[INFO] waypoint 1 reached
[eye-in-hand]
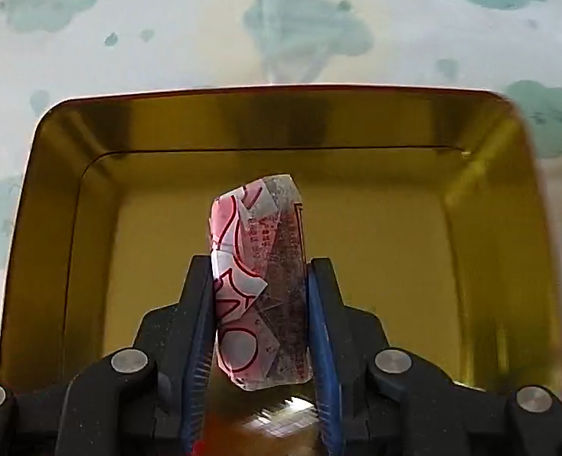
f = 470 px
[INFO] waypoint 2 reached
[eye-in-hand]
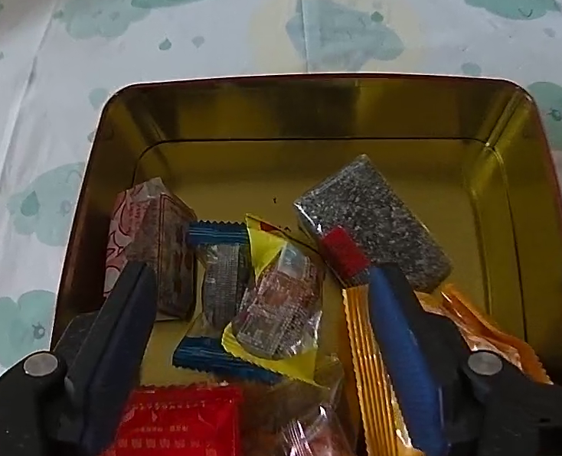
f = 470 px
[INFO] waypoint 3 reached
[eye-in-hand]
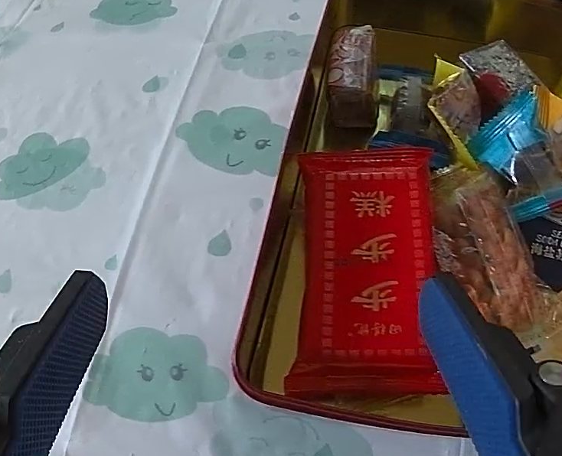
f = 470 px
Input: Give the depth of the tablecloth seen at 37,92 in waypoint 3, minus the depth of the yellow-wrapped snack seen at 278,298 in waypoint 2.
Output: 12.9 cm.
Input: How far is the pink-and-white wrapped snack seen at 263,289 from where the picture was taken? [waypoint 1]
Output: 10.6 cm.
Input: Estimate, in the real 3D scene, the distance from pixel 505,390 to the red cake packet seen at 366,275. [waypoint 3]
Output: 10.7 cm.
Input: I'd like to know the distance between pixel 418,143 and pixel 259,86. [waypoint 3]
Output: 10.2 cm.
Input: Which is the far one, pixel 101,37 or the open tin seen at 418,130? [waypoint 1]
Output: Pixel 101,37.
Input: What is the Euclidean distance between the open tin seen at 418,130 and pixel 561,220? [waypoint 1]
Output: 8.4 cm.
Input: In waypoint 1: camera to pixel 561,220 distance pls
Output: 18.9 cm.
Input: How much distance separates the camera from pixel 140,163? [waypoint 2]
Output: 20.1 cm.
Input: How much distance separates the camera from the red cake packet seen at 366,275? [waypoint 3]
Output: 18.2 cm.
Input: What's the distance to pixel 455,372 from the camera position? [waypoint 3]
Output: 9.6 cm.
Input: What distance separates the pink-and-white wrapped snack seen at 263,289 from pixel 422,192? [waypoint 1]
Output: 11.2 cm.
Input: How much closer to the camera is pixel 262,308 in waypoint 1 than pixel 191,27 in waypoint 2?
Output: 14.8 cm.
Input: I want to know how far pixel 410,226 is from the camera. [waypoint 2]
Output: 17.3 cm.
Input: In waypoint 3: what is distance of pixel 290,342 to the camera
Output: 19.7 cm.
